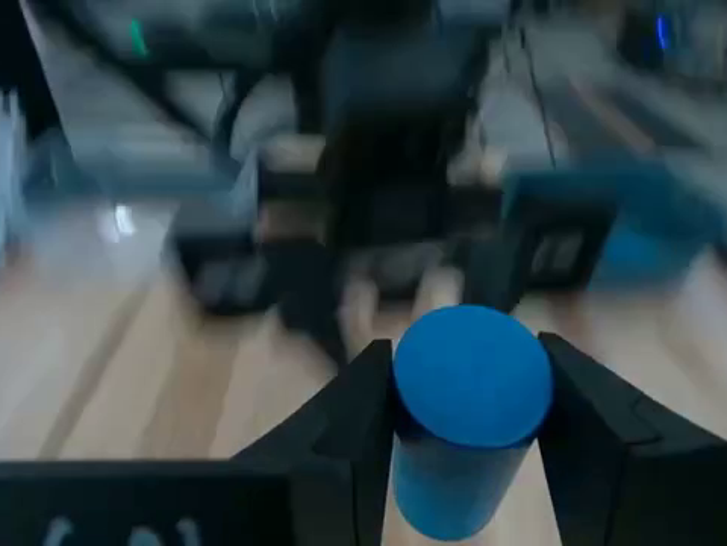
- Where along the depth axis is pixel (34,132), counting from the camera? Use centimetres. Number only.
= 50.1
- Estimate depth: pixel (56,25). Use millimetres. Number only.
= 454
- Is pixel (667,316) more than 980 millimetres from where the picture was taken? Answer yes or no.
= No.
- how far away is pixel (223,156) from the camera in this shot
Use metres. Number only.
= 0.532
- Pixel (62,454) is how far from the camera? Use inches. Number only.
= 12.8
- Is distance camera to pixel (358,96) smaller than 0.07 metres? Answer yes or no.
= No.
